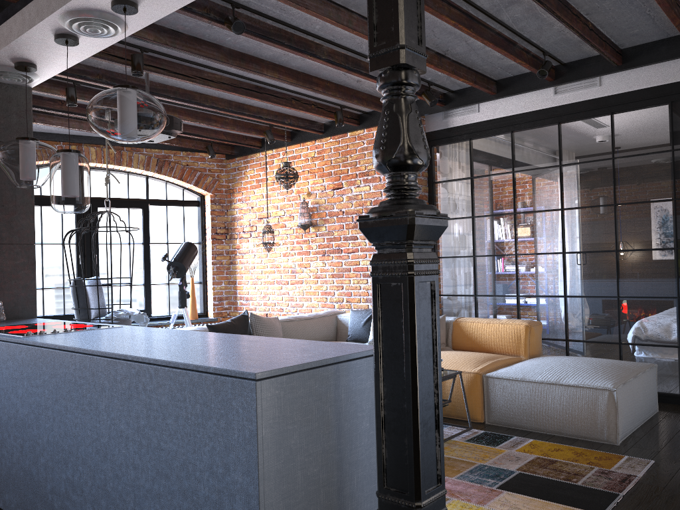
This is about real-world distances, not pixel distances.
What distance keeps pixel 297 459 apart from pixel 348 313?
4.34 m

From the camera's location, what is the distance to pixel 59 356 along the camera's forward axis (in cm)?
240

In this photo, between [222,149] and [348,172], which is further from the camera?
[222,149]

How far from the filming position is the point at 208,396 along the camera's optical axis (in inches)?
68.8

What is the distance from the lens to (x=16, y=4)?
319cm

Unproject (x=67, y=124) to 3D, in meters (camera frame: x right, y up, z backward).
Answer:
(-2.74, 1.35, -5.93)

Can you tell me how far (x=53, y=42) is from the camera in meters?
3.26

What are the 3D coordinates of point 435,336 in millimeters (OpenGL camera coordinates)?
(275, -224, -1698)

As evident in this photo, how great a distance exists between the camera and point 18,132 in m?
3.95

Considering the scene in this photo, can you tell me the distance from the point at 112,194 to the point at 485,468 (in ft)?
142

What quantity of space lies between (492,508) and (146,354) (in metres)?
1.70

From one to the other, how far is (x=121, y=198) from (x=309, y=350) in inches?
235

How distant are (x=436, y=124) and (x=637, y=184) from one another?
197 centimetres

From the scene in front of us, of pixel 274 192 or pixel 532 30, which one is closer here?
pixel 532 30

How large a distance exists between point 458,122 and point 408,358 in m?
4.46

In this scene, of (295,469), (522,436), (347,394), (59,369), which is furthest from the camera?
(522,436)

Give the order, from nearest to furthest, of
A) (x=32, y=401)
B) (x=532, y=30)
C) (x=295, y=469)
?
1. (x=295, y=469)
2. (x=32, y=401)
3. (x=532, y=30)

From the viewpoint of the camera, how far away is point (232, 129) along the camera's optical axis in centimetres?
622

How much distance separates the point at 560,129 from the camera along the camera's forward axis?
506cm

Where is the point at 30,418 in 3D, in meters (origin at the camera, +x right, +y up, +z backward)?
(-1.36, -0.70, -2.59)

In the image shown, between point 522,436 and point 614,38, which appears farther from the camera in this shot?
point 614,38

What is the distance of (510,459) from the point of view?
131 inches

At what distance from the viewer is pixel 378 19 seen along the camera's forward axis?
1698mm
